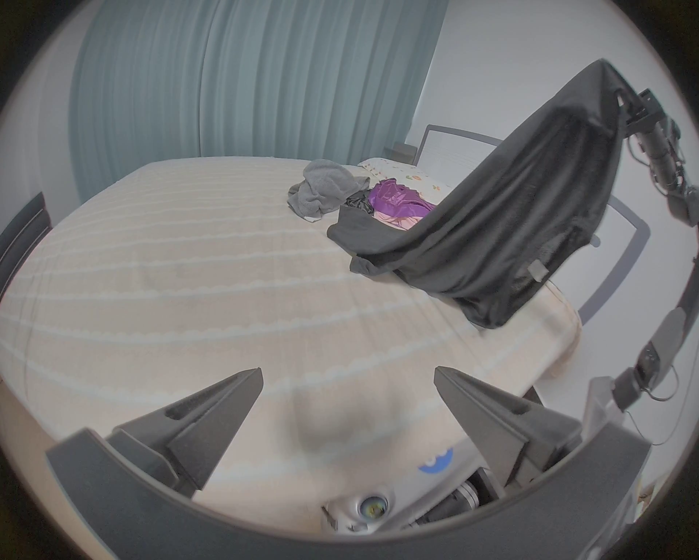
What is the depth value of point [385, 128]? Roughly 53.3 inches from the viewpoint.
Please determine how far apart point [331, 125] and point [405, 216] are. Close to 49.7 inches.
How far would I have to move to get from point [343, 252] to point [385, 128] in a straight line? They're about 64.2 inches apart.
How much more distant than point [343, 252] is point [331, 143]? Roughly 37.2 inches.
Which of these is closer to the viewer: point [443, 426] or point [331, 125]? It's point [443, 426].
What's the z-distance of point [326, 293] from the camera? It's about 11.4 inches away.
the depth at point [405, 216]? About 20.9 inches from the camera.
